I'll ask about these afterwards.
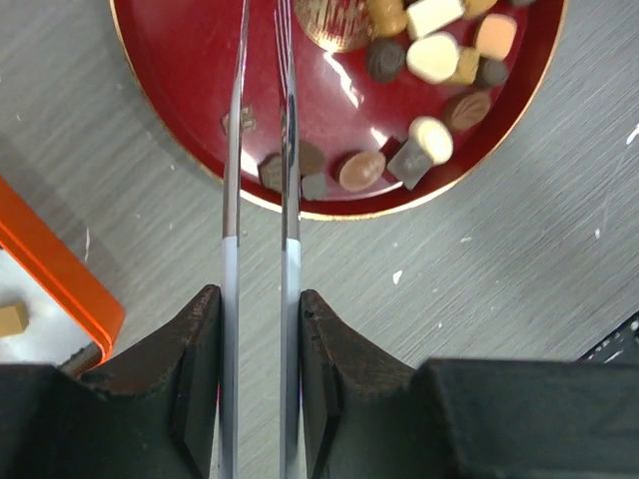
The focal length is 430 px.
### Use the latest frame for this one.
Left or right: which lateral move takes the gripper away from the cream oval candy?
left

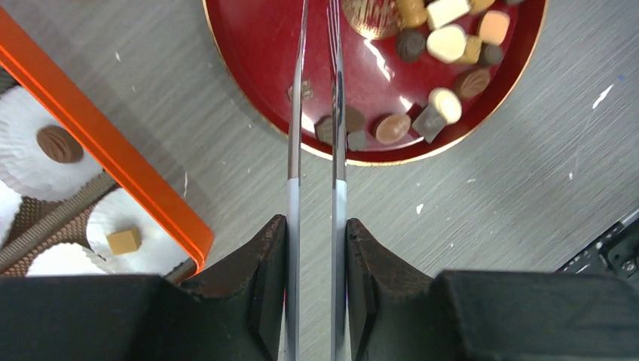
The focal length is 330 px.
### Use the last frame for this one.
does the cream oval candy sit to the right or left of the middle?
right

